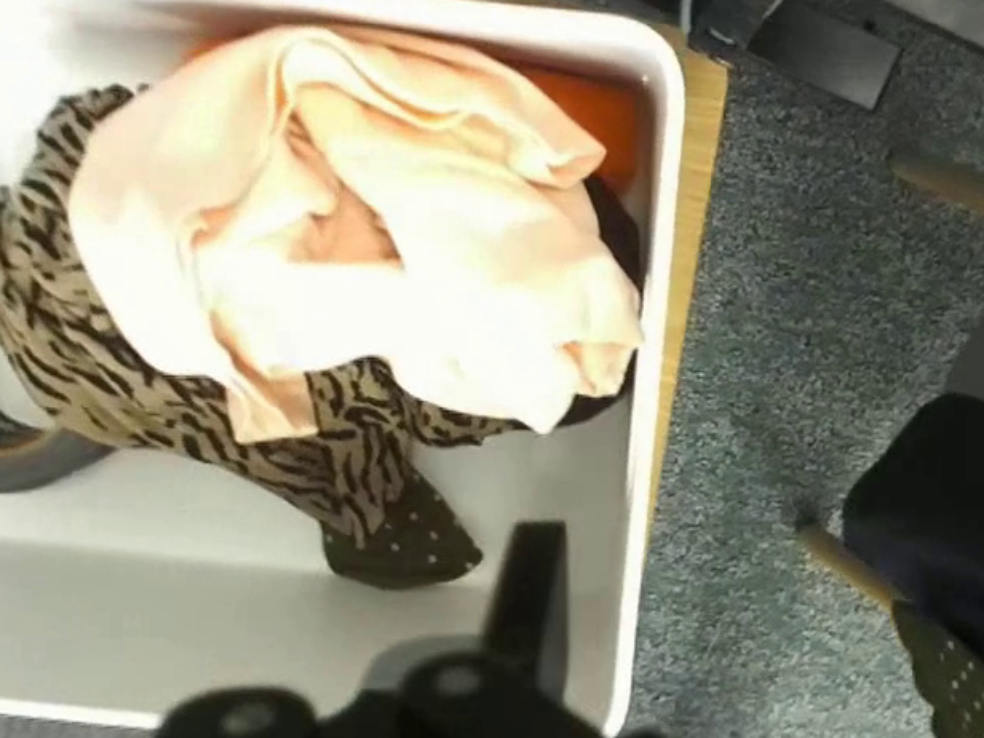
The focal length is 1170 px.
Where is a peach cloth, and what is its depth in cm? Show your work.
Position in the image: (329, 200)
Edge pixels: (75, 241), (594, 222)
Apparent span = sqrt((594 - 75)^2 + (241 - 222)^2) = 519 px
Actual span ≈ 19.5 cm
Distance from the camera = focal length * actual span / apparent span = 1170 * 19.5 / 519 = 44.0 cm
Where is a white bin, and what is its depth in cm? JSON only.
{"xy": [117, 591], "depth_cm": 57.9}
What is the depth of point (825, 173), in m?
1.273
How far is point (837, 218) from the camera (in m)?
1.283
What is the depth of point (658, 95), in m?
0.454
